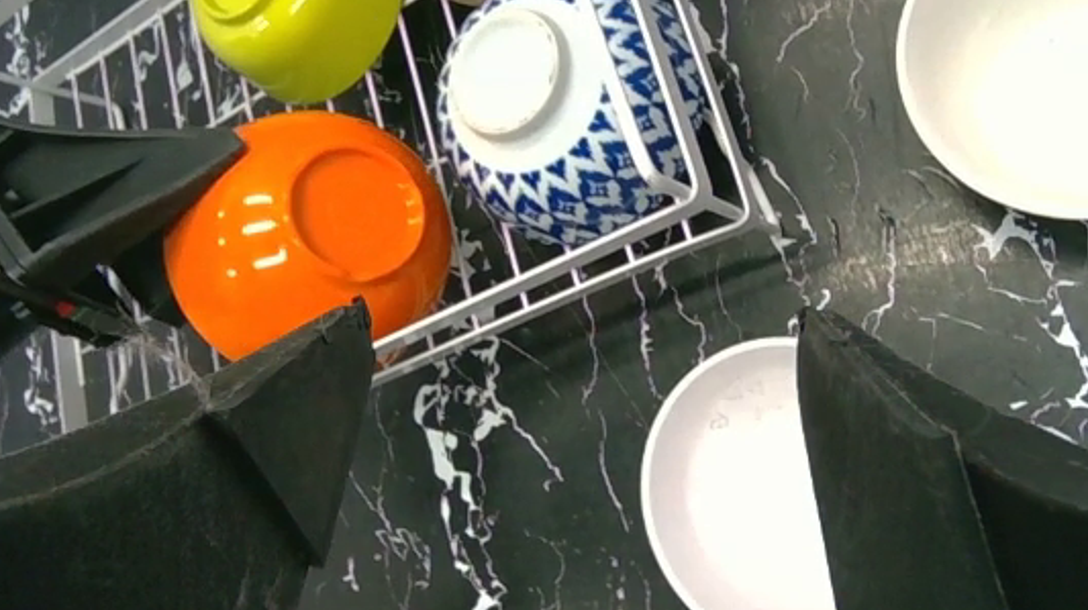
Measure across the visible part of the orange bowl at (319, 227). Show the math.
Physical size: about 10.5 cm
Opposite edges: (166, 249), (446, 209)
Size in the image = sqrt((446 - 166)^2 + (249 - 209)^2) = 283 px
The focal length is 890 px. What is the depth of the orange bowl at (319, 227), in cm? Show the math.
Distance from the camera = focal length * physical size / size in the image = 890 * 10.5 / 283 = 33.0 cm
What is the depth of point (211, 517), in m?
0.091
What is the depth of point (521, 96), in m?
0.320
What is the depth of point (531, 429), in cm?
41.8
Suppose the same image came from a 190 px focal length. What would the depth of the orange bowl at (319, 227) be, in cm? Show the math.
Distance from the camera = focal length * physical size / size in the image = 190 * 10.5 / 283 = 7.0 cm
